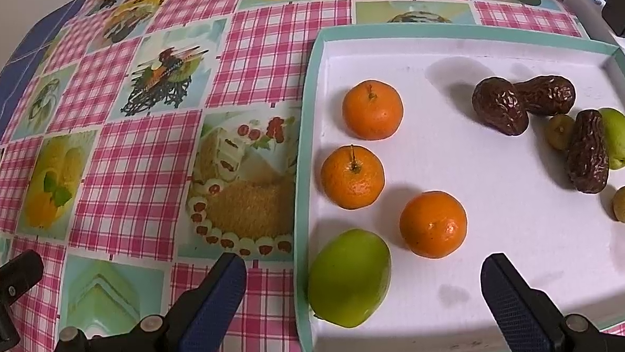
**Question:** What's the actual width across the round green fruit? Answer in a sentence.
**Answer:** That'd be about 0.038m.

**Question:** I'd like the distance from the camera to the round green fruit. Tell me briefly.
**Answer:** About 0.140m from the camera.

